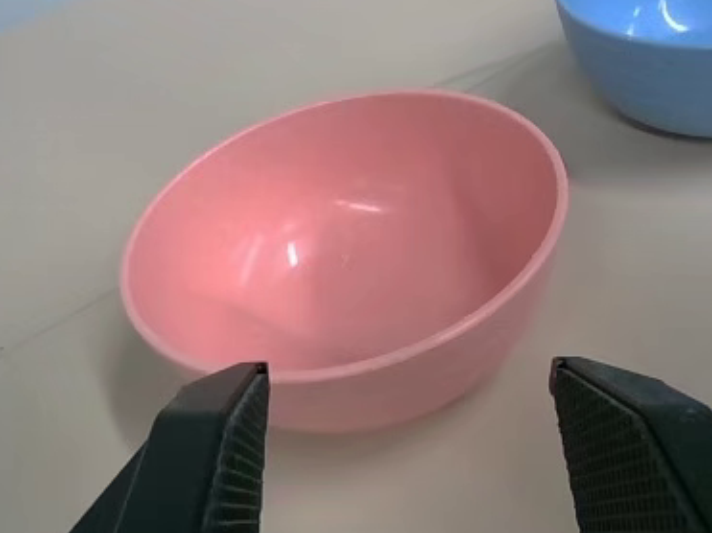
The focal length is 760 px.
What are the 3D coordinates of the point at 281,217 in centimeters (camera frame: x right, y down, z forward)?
(-2.8, -1.8, 28.1)

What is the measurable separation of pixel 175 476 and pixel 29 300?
27.2 centimetres

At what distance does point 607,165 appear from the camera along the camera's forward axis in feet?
0.92

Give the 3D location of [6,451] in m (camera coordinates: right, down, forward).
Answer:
(-0.120, 0.064, 0.252)

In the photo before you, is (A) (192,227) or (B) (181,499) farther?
(A) (192,227)

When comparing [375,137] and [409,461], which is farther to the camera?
[375,137]

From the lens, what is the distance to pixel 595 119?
0.30m

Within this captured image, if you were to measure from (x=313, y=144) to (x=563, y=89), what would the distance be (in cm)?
11.9

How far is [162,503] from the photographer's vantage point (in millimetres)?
65

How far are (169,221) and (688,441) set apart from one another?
0.21m

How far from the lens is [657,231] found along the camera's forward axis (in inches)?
9.85

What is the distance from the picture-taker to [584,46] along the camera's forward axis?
28.6cm

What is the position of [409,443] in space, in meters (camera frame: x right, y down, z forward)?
(0.015, 0.049, 0.208)

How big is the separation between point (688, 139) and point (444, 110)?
3.77 inches

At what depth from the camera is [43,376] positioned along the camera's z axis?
27.5 cm

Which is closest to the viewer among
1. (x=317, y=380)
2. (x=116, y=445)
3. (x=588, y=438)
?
(x=588, y=438)

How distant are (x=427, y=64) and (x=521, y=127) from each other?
0.488ft

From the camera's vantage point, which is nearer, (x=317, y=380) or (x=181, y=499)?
(x=181, y=499)

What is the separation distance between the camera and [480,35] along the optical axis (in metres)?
0.38

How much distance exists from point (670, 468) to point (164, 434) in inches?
1.89

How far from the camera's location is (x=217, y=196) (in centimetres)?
27.0

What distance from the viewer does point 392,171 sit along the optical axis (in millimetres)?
280

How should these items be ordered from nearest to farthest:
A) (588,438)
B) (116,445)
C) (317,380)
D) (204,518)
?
(204,518), (588,438), (317,380), (116,445)
